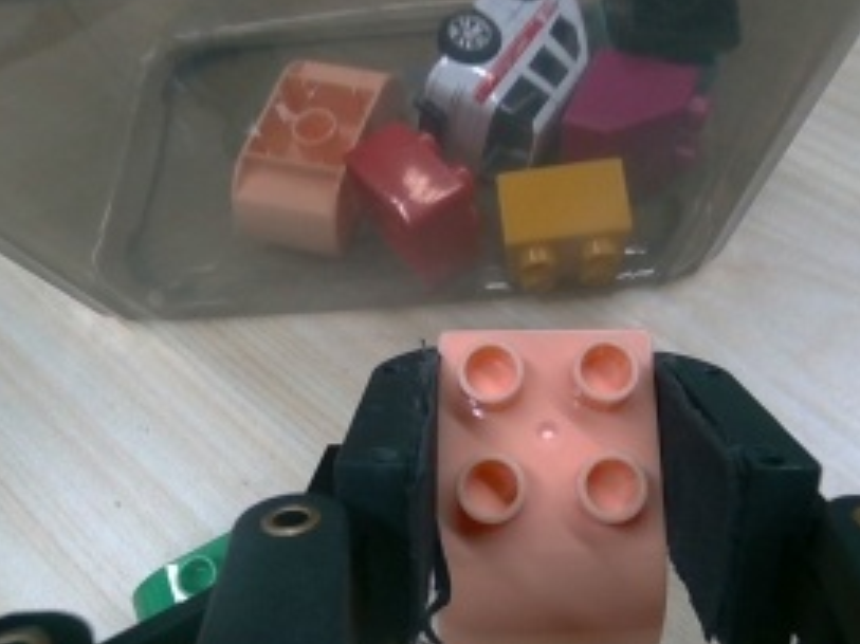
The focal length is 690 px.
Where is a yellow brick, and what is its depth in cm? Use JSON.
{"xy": [563, 201], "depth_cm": 15.4}
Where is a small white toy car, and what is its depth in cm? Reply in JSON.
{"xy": [512, 65], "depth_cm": 11.4}
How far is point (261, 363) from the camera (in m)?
0.200
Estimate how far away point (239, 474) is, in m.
0.186
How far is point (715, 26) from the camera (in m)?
0.111
